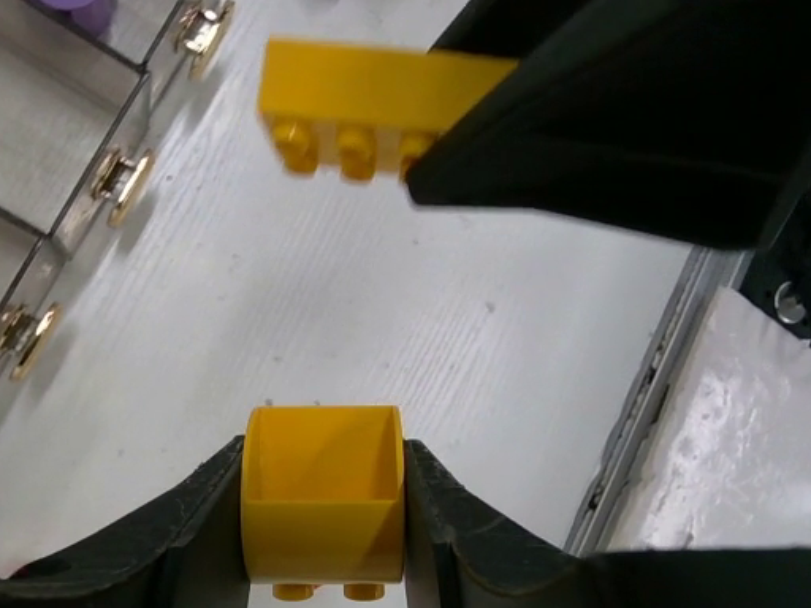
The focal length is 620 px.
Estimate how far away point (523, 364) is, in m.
0.379
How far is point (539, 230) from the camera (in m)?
0.380
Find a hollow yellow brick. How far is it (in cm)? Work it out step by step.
Pixel: (322, 516)
Edges: (323, 407), (323, 583)
Apparent size = 583 - 407 = 176 px
Physical size ≈ 3.6 cm
Depth = focal length · physical size / apparent size = 620 · 3.6 / 176 = 12.7 cm
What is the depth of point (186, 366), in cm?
31.9
